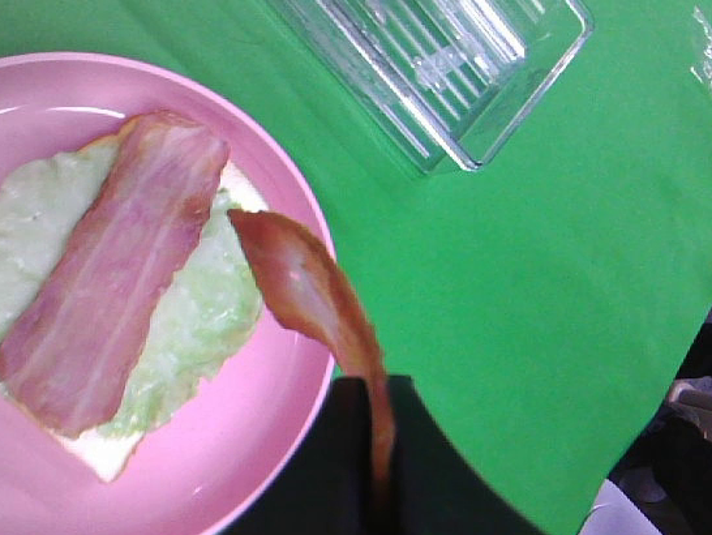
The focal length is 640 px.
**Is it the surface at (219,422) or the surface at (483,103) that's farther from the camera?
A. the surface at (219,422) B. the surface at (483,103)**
B.

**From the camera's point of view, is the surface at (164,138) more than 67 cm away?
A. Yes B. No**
B.

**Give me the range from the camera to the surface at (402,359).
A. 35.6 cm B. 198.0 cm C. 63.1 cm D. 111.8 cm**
A.

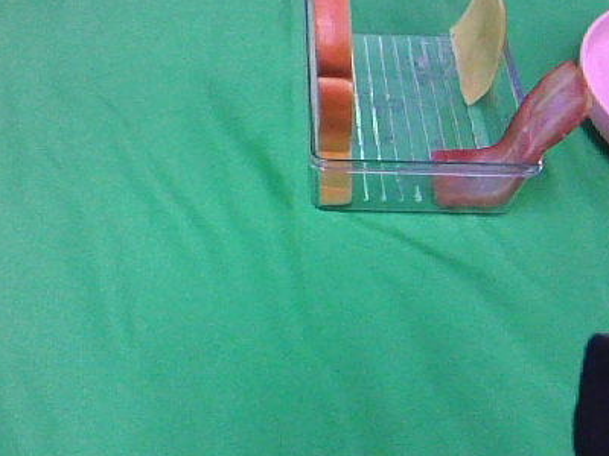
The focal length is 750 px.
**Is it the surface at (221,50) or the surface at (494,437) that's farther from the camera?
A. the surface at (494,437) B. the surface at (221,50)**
B.

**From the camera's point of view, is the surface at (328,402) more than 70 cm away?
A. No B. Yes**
A.

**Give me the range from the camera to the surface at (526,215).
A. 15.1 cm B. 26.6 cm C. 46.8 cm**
C.

